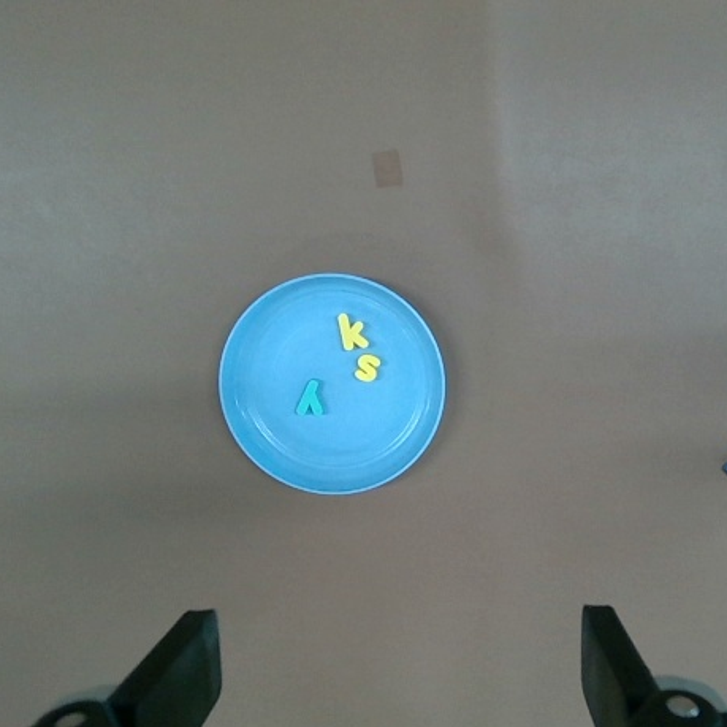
Query: What's the approach distance from the fingertips to the yellow letter at x=368, y=363?
a. 0.20 meters
b. 0.79 meters
c. 0.40 meters
Result: c.
Query: distance gripper fingertips→the blue plate at x=333, y=412?
a. 0.41 meters
b. 0.66 meters
Result: a.
Query: If you want to line up with the yellow letter at x=368, y=363, is it a left or a right move?
a. right
b. left
Result: b.
